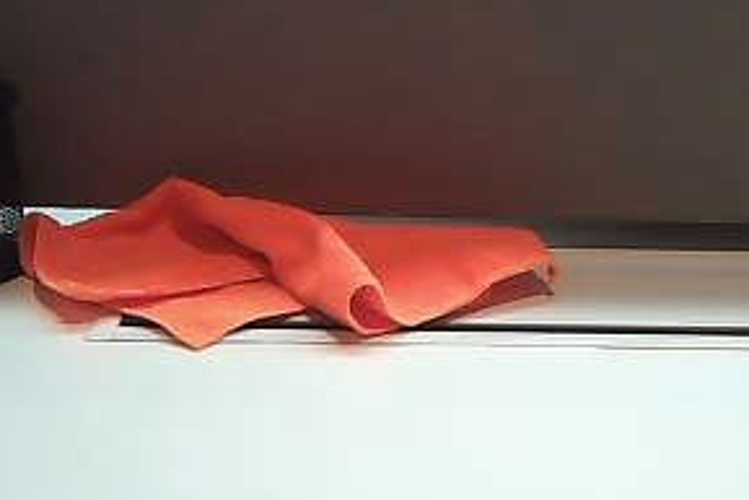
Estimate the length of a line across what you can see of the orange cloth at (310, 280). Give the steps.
True span ≈ 25.5 cm
Edges: (20, 237), (469, 304)
Apparent span = √((469 − 20)² + (304 − 237)²) = 454 px
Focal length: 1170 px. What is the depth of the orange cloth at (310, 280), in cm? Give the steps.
Depth = focal length × true span / apparent span = 1170 × 25.5 / 454 = 65.7 cm
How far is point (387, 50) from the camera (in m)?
0.673
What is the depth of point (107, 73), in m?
0.673
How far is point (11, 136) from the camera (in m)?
0.652
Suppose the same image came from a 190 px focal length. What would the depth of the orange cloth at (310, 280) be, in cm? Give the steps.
Depth = focal length × true span / apparent span = 190 × 25.5 / 454 = 10.7 cm
